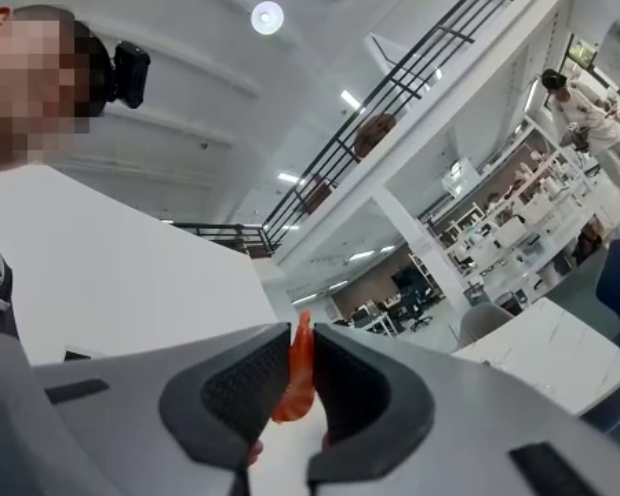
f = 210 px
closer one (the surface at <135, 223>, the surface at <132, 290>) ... the surface at <132, 290>
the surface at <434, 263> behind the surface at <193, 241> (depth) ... 2.8 feet
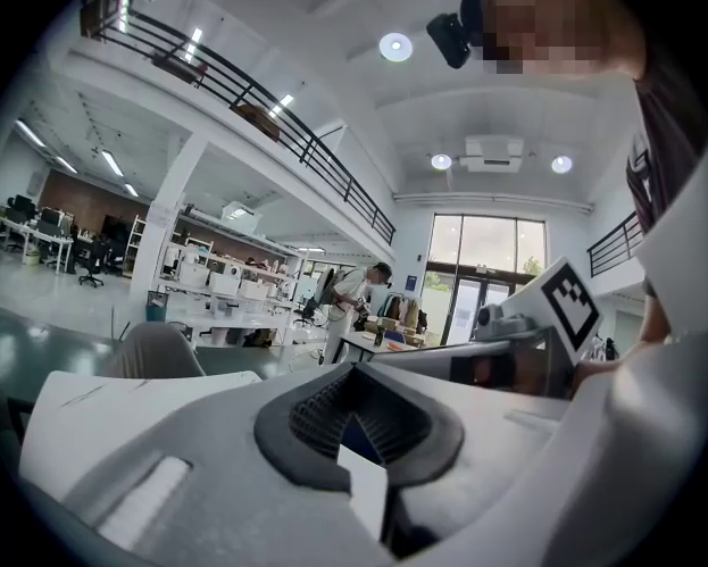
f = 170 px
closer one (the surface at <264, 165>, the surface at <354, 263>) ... the surface at <264, 165>
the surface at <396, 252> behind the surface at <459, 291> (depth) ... 3.3 feet
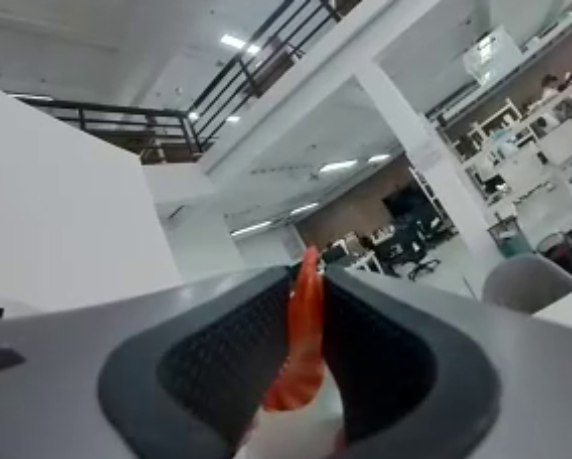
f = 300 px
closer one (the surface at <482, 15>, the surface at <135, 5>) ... the surface at <482, 15>
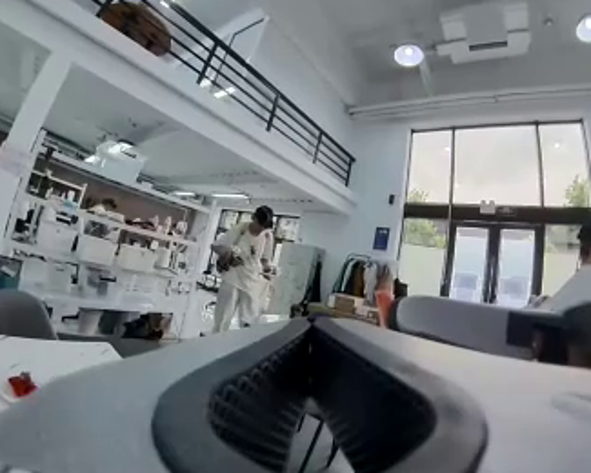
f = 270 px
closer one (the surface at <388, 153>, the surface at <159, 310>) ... the surface at <159, 310>
